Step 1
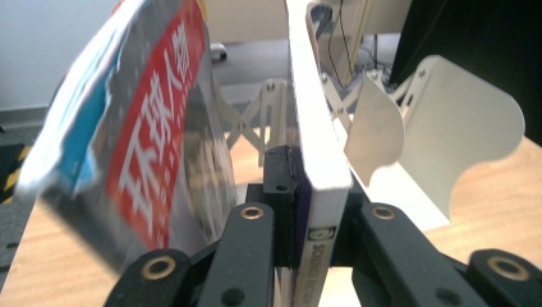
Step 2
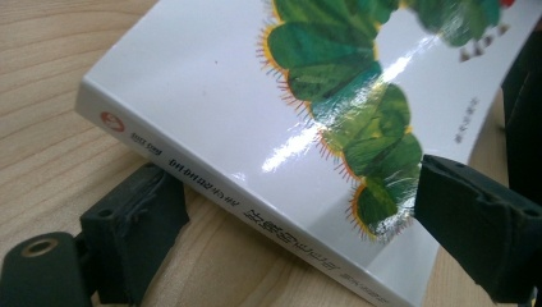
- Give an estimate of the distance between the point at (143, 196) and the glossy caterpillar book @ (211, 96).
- 3.1 centimetres
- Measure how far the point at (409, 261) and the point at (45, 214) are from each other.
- 12.0 centimetres
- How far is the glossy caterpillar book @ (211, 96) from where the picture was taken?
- 7.6 centimetres
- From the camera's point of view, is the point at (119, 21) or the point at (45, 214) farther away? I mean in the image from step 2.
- The point at (119, 21)
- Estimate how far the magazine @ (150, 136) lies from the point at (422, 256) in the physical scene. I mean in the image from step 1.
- 8.8 centimetres
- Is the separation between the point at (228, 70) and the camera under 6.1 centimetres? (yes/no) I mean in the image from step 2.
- No
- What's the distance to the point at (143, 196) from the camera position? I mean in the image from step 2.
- 6.9 centimetres
